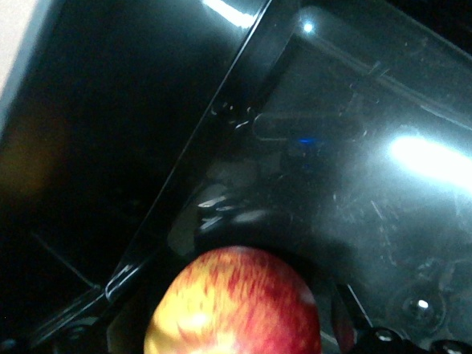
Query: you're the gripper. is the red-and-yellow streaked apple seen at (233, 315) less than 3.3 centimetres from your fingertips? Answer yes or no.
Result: no
